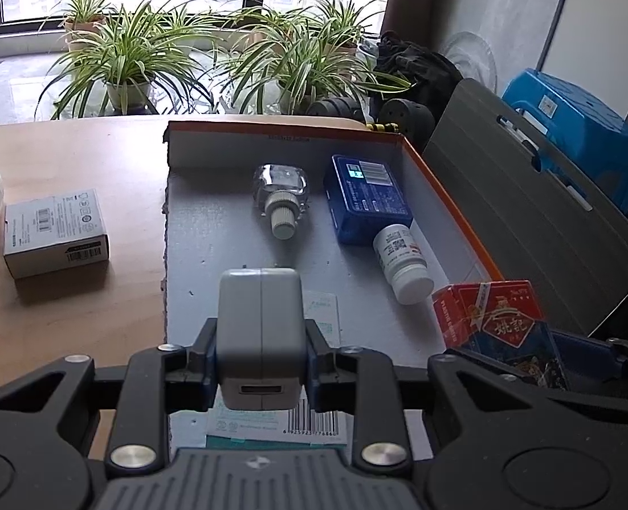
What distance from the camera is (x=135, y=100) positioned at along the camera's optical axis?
3.484 ft

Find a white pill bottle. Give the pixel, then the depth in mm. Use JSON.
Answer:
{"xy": [403, 262], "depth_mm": 297}

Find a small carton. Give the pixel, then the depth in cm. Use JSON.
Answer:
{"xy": [56, 231], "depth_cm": 25.2}

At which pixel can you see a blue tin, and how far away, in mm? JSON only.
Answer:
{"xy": [363, 197], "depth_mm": 337}

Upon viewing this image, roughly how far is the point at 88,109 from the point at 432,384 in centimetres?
121.2

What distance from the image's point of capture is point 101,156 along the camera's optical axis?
362 millimetres

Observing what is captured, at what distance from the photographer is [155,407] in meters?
0.07

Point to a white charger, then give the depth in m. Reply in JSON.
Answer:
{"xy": [260, 322], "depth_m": 0.122}

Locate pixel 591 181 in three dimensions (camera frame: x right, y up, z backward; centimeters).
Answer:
(46.8, 11.3, -59.1)

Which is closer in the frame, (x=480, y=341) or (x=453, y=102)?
(x=480, y=341)

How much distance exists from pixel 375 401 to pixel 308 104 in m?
1.17

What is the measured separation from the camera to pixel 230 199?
34.9cm

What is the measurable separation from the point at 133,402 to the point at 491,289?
0.562ft

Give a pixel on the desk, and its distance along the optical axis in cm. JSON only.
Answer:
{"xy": [35, 328], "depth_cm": 22.4}

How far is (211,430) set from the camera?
0.687 feet

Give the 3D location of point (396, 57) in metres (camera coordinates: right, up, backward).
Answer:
(0.290, 0.646, -1.288)

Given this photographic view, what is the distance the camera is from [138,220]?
1.027 ft

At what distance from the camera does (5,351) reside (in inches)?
8.10

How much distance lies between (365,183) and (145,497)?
32.4 cm

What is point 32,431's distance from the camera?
0.06m

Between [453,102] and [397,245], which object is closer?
[397,245]

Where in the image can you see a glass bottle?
(283, 197)

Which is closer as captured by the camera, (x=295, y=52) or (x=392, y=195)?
(x=392, y=195)
